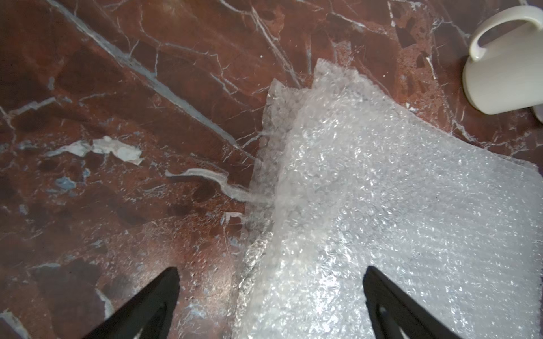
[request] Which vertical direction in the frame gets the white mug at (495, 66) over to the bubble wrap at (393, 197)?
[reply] down
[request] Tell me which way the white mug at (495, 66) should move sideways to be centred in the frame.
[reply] left
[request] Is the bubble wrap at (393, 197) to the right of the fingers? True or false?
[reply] true
